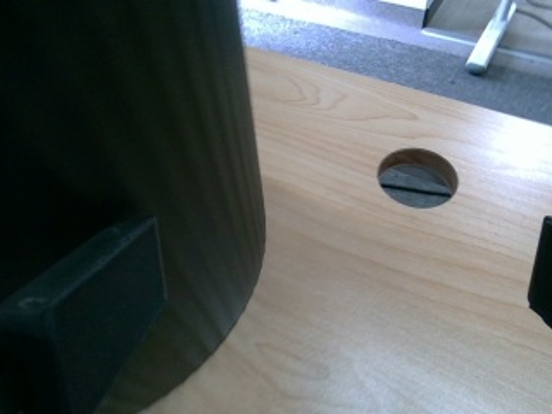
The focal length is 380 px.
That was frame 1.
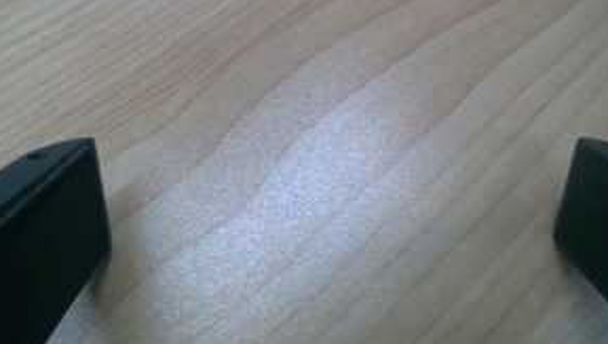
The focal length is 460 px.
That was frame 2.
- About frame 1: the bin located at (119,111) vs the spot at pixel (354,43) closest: The bin located at (119,111)
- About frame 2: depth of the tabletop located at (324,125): 0.106 m
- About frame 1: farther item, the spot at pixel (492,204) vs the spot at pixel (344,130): The spot at pixel (344,130)
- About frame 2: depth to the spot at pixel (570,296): 0.093 m
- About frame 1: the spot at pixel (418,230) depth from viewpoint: 0.206 m
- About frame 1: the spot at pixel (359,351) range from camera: 0.172 m
